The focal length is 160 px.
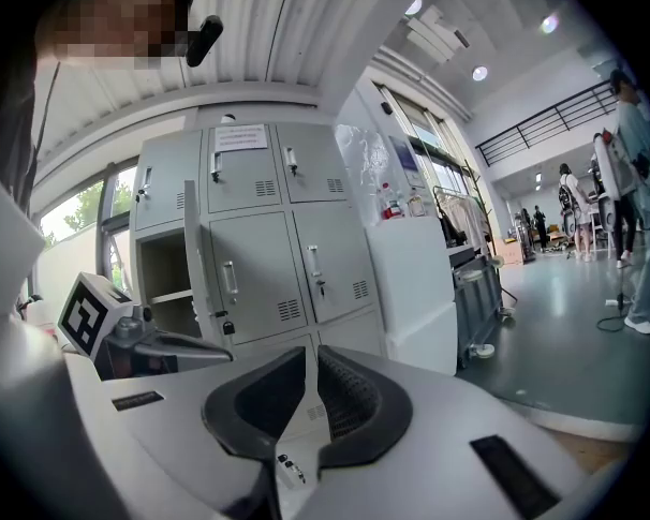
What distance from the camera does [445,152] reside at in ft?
9.047

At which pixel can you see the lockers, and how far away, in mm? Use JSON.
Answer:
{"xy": [266, 258], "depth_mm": 524}

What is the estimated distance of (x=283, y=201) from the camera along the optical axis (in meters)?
0.573

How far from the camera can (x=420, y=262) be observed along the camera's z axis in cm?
72.4

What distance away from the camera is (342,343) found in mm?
581

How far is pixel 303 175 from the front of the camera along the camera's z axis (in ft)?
2.024

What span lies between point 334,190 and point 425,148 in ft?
9.847

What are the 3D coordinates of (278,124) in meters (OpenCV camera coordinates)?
(-0.206, -0.627, 0.611)

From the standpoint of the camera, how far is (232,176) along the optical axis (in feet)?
1.680

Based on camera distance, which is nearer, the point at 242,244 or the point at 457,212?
the point at 242,244

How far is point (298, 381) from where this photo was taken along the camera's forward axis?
0.296 ft

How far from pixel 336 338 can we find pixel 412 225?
2.008ft

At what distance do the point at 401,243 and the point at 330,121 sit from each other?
1.455m

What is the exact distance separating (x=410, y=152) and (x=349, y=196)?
67.55 inches

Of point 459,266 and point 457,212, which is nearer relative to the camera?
point 459,266

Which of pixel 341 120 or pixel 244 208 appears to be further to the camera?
pixel 341 120

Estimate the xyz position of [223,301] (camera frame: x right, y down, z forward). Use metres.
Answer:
(-0.322, 0.132, 0.454)

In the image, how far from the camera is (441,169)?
2563mm
